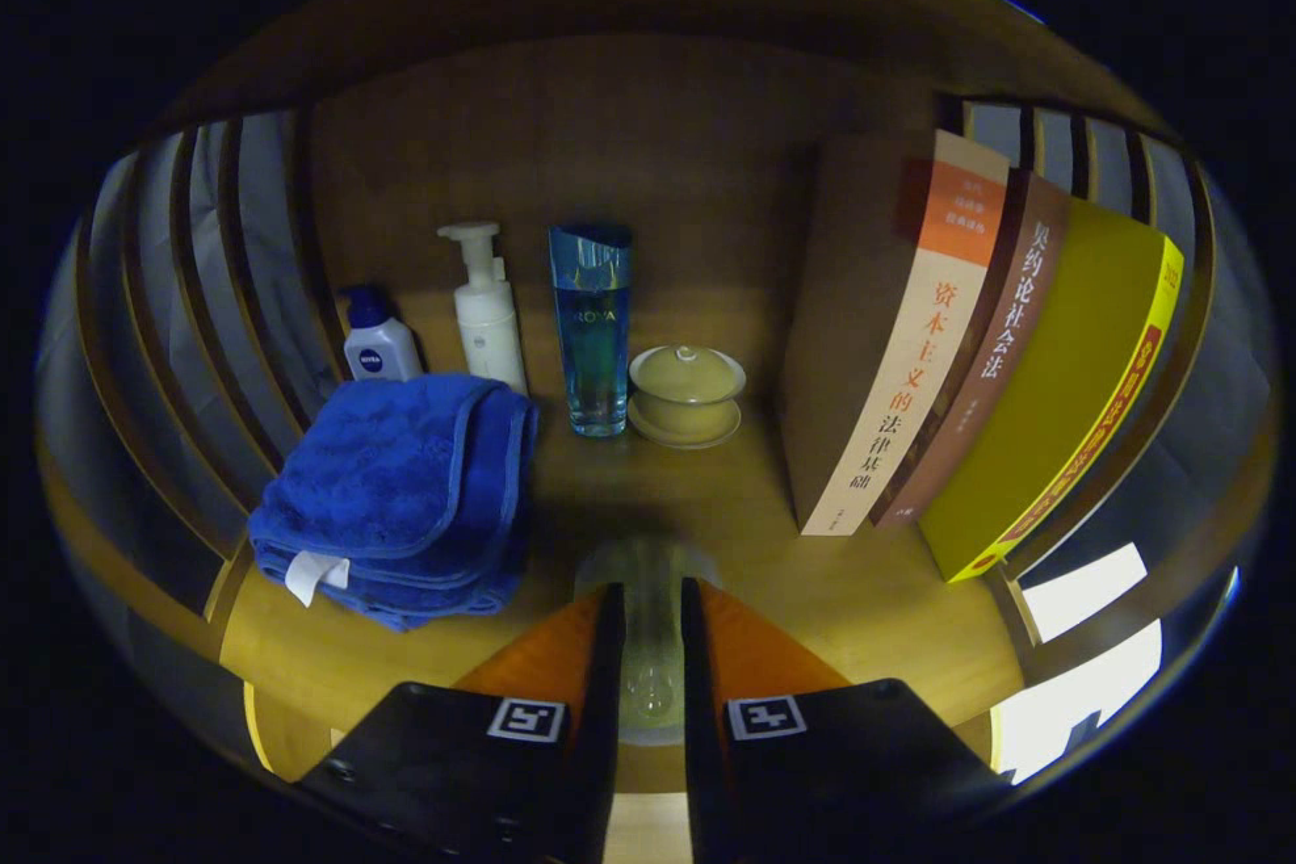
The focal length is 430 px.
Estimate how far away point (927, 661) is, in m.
0.174
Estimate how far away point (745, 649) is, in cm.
8.9
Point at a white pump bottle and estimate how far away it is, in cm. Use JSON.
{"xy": [486, 311], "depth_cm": 28.0}
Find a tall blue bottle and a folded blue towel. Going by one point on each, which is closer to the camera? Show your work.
Tall blue bottle: at (591, 331), depth ≈ 27.4 cm
Folded blue towel: at (394, 496), depth ≈ 19.1 cm
Depths: 19.1 < 27.4
Answer: folded blue towel
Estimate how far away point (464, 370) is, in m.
0.358
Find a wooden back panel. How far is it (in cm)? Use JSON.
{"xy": [613, 141], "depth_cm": 23.1}
